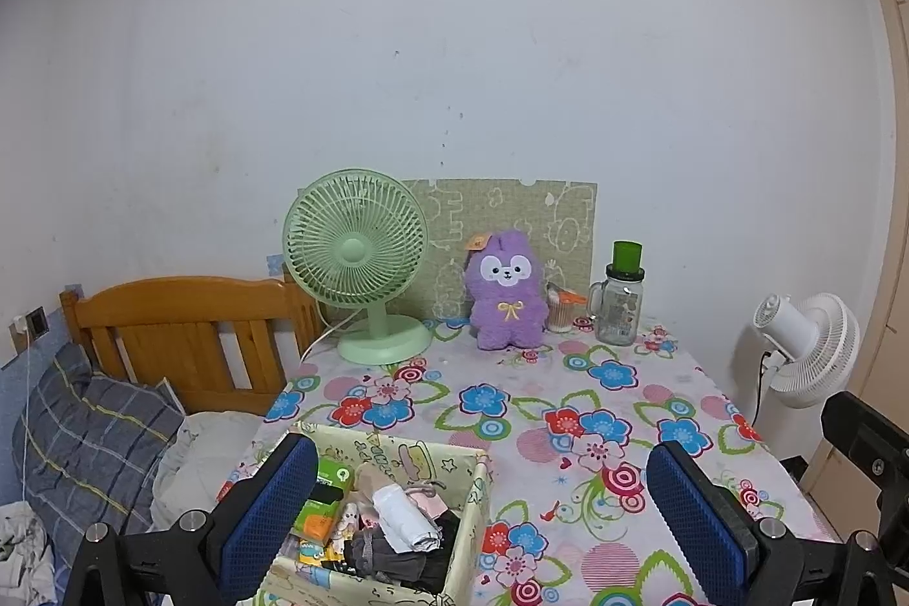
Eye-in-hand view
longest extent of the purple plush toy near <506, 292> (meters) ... 0.226
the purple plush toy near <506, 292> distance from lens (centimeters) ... 70.3
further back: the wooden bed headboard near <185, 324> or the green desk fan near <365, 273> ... wooden bed headboard
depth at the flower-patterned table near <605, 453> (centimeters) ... 46.4
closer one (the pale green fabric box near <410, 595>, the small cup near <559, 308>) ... pale green fabric box
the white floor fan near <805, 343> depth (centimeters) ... 68.1
